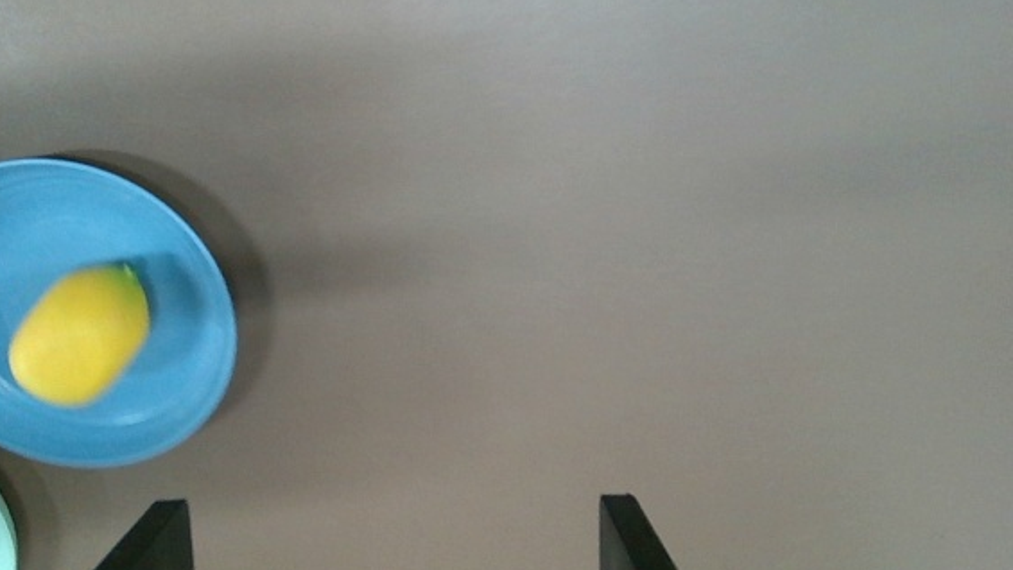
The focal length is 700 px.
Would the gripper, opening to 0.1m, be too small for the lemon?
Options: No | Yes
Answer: No
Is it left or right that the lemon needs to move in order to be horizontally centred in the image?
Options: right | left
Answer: right
